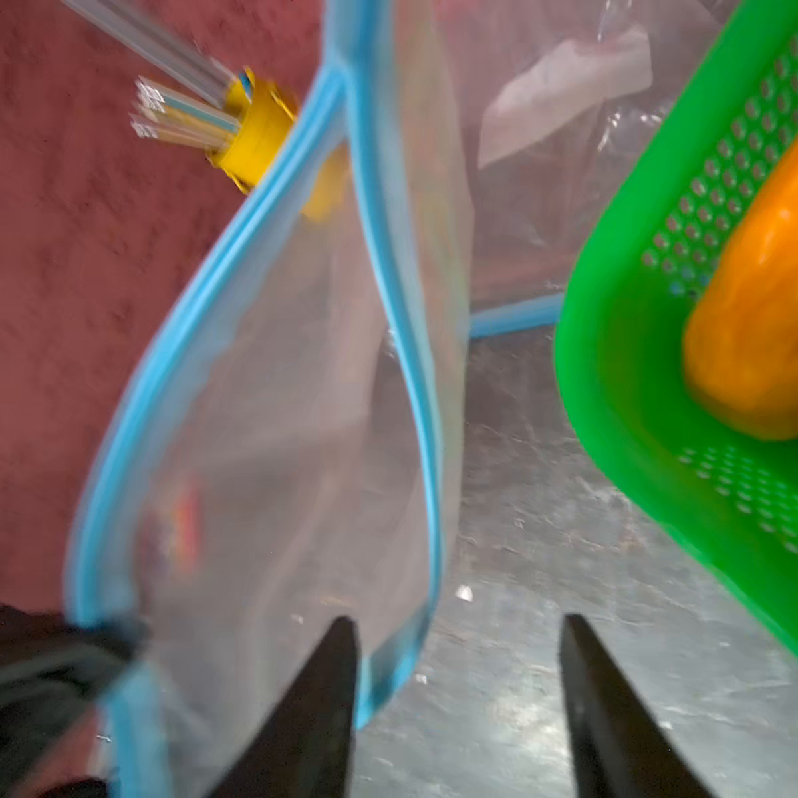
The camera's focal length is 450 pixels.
[request] Does the green basket @ (621,389) appear on the left or right relative to the tool tip?
[reply] Pretty sure it's right.
[request] Approach-axis distance from fingertips to the green basket @ (621,389), please. Roughly is fine.
[reply] 87 millimetres ahead.
[request] For the hand to aim right at the green basket @ (621,389), up or down according to its camera?
[reply] Go up to aim at the green basket @ (621,389).
